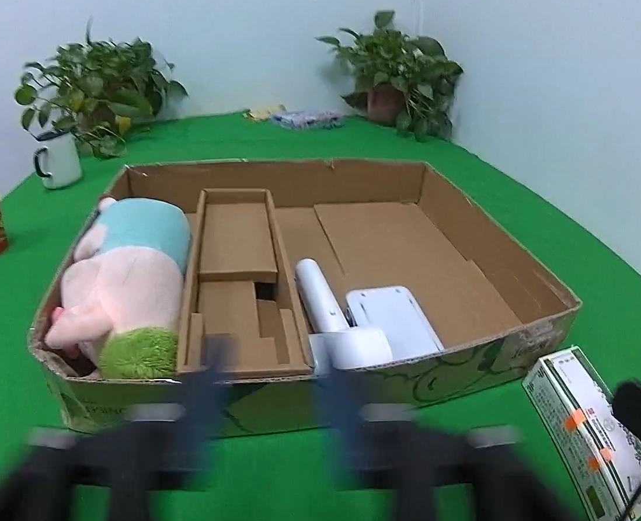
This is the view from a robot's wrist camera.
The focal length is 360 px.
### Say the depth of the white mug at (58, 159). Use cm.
Approx. 53.2 cm

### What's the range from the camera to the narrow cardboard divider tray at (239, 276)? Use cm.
Approx. 31.0 cm

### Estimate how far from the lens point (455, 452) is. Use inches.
Approx. 2.7 in

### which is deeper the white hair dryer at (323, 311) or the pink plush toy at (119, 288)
The white hair dryer

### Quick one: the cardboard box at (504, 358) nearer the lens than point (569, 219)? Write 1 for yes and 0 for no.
1

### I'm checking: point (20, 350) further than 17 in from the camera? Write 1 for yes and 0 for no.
0

